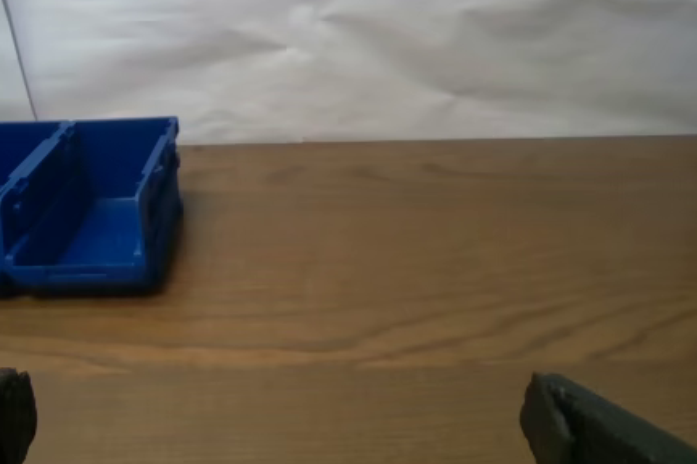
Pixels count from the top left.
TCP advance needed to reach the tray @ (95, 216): 34 centimetres.
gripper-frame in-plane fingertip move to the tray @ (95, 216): Left 18 centimetres; down 16 centimetres.
